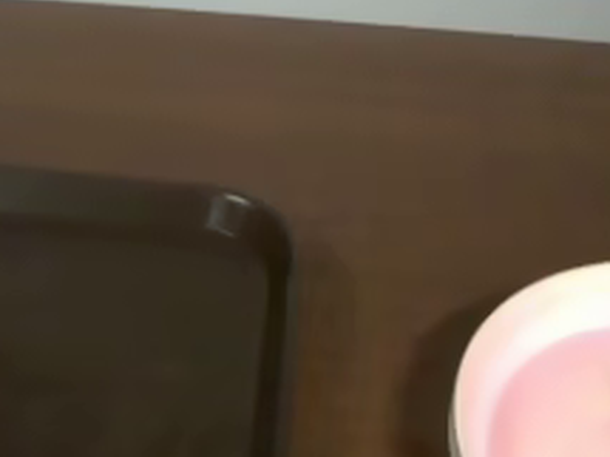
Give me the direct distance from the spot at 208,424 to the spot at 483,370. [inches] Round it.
4 in.
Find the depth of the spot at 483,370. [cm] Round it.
32 cm.
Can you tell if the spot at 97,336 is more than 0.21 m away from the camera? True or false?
True.
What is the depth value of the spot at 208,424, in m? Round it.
0.33 m.
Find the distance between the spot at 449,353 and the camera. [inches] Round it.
14 in.
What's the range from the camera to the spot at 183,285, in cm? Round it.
38 cm.
